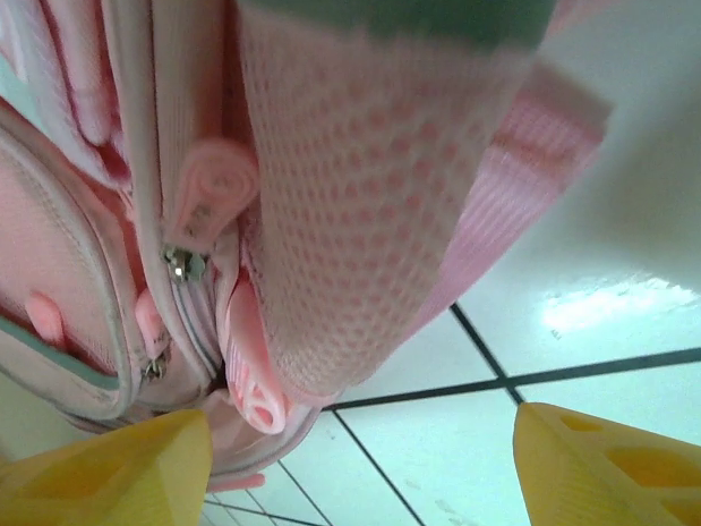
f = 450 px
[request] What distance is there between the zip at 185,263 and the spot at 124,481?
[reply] 6 centimeters
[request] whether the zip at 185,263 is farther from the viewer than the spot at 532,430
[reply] yes
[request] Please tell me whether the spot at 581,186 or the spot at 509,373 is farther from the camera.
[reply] the spot at 509,373
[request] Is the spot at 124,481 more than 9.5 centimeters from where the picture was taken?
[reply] no
